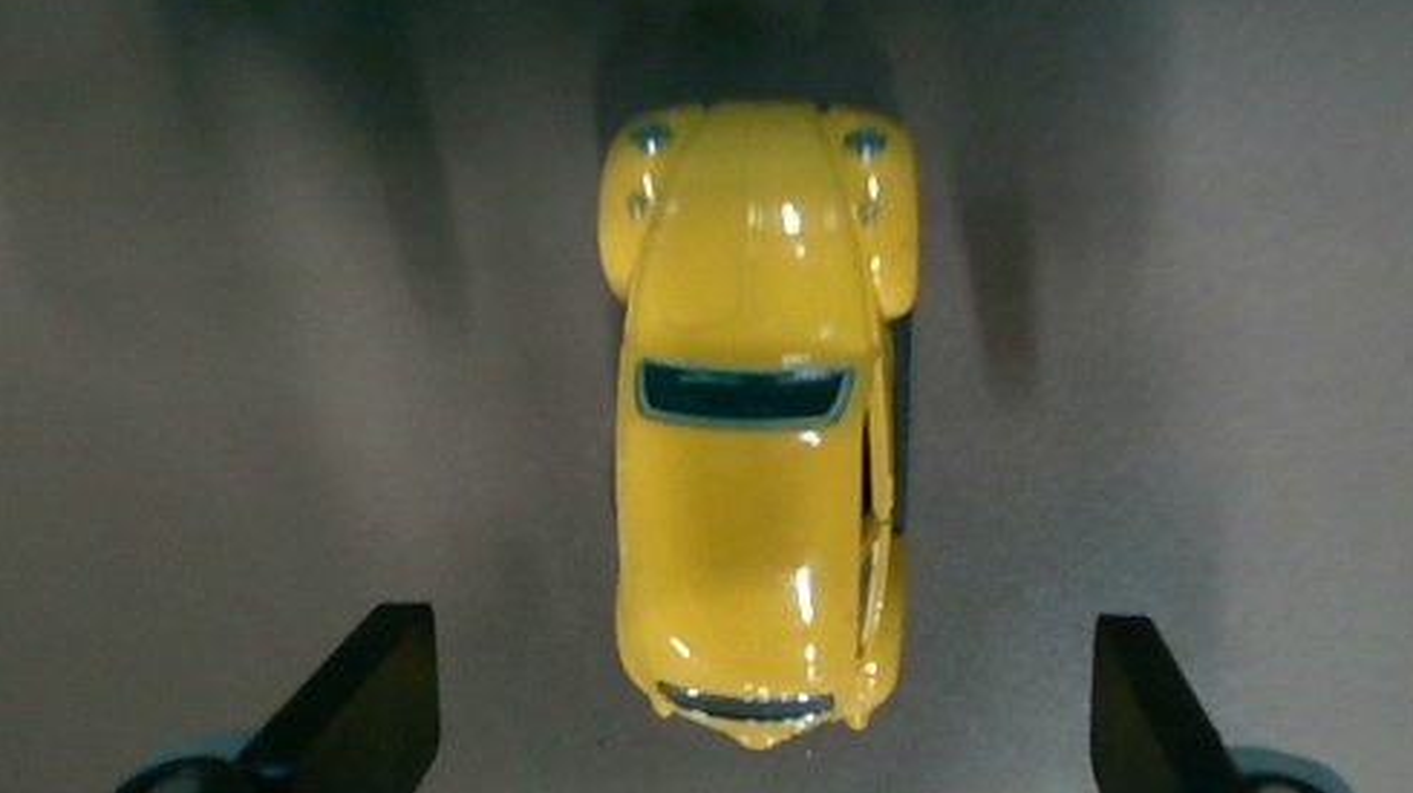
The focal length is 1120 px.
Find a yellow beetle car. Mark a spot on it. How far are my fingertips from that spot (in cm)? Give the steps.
Where the fingertips would meet: pixel (766, 677), depth ~ 16.4 cm
Yellow beetle car: pixel (751, 416), depth ~ 16.1 cm
Forward = object depth - fingertip depth = 16.1 - 16.4 = -0.3 cm
Right of the fingertips ~ -0.2 cm
Down from the fingertips ~ -3.9 cm
Total distance = sqrt(forward**2 + right**2 + down**2) = sqrt((-0.3)**2 + (-0.2)**2 + (-3.9)**2) = 3.9 cm
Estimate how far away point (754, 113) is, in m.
0.171
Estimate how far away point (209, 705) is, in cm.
21.2
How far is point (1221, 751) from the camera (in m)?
0.116
